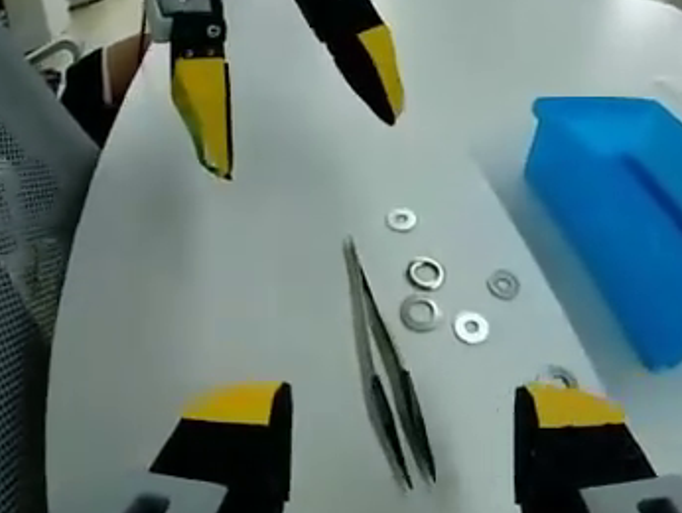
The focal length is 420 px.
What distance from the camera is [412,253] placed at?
8.38 inches

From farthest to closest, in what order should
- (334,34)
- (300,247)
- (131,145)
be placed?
(131,145) > (300,247) > (334,34)

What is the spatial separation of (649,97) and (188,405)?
0.483 metres

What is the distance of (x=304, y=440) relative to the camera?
15.5 cm

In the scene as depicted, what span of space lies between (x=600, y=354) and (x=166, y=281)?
218 mm

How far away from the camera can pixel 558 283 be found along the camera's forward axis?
0.647 feet

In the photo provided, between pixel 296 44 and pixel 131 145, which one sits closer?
pixel 131 145

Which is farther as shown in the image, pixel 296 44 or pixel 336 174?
pixel 296 44

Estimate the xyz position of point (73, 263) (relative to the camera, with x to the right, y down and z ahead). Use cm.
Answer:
(-15.8, 1.0, 20.9)

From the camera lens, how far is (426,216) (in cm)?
22.9

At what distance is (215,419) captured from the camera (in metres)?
0.092

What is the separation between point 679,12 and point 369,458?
1178 millimetres

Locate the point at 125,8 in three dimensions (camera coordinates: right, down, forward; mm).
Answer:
(-1848, -1875, 2608)

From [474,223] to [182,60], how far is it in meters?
0.171

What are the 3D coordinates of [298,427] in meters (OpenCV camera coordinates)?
(-0.019, 0.069, 0.159)

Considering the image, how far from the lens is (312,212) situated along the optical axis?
0.761ft

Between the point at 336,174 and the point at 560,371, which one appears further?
the point at 336,174

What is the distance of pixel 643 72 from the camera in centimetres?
37.1

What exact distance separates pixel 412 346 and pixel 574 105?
178mm

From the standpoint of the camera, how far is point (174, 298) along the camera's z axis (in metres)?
0.197

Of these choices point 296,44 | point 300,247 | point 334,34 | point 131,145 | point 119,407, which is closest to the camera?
point 119,407

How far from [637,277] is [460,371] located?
0.097 meters

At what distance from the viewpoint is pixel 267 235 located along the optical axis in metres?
0.222
